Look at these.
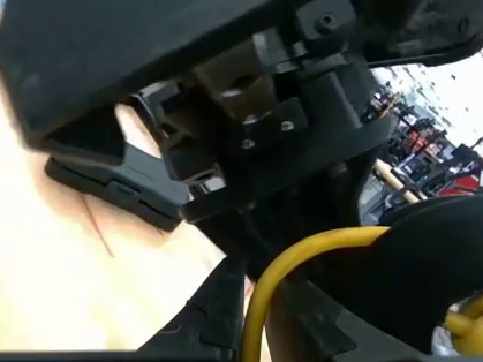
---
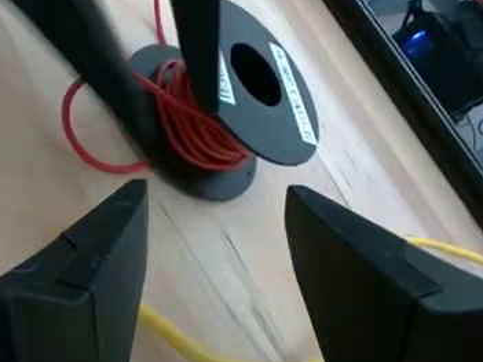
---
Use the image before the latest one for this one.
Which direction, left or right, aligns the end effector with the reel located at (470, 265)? right
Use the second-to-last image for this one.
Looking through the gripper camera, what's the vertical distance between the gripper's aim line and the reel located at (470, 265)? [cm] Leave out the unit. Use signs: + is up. 0.9
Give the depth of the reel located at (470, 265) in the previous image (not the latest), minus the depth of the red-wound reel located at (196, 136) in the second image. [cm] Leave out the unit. -5.6
